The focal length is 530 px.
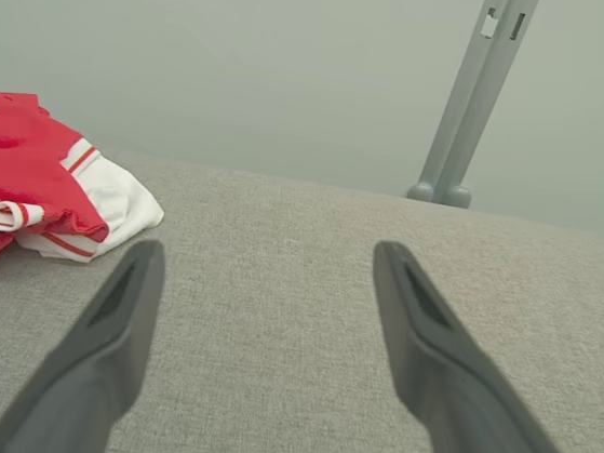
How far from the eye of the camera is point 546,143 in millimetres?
785

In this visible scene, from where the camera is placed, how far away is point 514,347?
306 millimetres

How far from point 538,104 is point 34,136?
662 millimetres

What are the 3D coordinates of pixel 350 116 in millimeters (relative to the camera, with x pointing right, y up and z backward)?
(66, 151, -734)

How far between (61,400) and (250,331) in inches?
7.97

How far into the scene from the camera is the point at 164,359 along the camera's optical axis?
0.243 meters

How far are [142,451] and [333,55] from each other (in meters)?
0.581

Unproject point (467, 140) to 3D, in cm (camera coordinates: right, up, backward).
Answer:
(23.3, 12.3, -77.3)

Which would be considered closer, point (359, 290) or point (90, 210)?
point (90, 210)

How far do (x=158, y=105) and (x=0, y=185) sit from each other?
44.7 centimetres

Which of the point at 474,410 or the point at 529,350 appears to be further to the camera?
the point at 529,350

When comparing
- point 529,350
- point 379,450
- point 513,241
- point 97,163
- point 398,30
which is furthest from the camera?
point 398,30

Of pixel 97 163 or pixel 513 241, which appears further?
pixel 513 241

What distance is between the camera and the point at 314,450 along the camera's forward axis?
8.74 inches

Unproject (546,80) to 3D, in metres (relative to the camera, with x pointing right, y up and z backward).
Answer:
(0.325, 0.196, -0.736)

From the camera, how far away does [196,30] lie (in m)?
0.653

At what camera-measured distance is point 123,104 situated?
694 mm

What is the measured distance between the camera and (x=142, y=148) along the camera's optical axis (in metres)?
0.728

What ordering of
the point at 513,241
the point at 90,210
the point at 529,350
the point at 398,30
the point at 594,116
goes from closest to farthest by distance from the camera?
the point at 90,210 < the point at 529,350 < the point at 513,241 < the point at 398,30 < the point at 594,116

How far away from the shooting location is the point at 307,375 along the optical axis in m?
0.254

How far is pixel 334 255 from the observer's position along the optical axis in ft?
1.134

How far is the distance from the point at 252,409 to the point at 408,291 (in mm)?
157

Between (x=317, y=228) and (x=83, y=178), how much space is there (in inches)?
6.39
